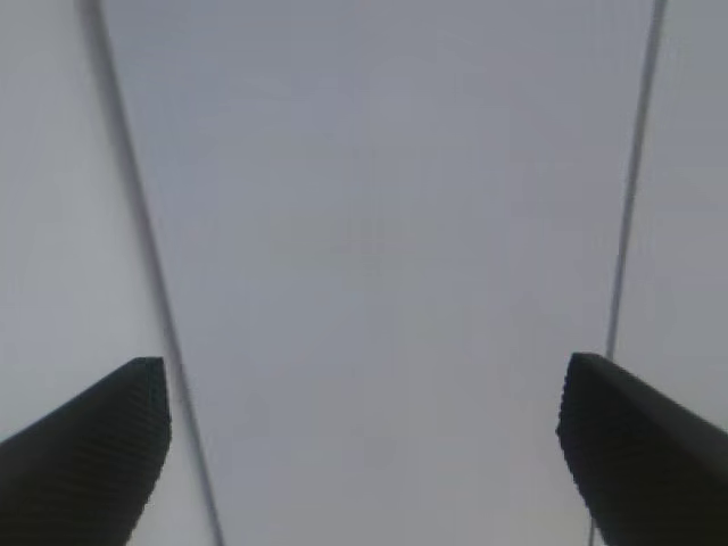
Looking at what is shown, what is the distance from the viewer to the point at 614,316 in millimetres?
489

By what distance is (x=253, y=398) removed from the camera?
1.700 feet

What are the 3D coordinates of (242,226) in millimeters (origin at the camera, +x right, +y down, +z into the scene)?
(-99, -24, 451)

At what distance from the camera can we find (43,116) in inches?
14.90

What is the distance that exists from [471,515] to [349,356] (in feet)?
0.71

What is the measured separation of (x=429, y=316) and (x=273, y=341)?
0.13m

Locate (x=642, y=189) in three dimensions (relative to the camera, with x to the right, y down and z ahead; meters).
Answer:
(0.204, -0.051, 0.444)

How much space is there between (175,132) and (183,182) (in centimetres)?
3.7

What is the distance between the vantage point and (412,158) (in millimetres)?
429

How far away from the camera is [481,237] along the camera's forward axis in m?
0.46

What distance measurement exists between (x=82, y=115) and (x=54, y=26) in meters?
0.06

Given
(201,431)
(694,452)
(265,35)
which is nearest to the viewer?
(694,452)

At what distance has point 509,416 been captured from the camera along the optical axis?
1.737 ft

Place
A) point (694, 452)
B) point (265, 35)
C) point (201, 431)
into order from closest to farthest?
point (694, 452) → point (265, 35) → point (201, 431)

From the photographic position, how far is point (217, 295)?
1.563ft

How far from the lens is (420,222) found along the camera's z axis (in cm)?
45.1

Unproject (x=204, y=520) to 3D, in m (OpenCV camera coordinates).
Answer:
(-0.164, 0.258, 0.579)

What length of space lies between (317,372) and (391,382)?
0.07 m

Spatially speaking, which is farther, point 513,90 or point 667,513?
point 513,90

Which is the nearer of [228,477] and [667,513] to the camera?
[667,513]

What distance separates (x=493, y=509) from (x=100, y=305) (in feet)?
1.32

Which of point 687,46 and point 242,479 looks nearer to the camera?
point 687,46

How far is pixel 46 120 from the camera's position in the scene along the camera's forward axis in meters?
0.38
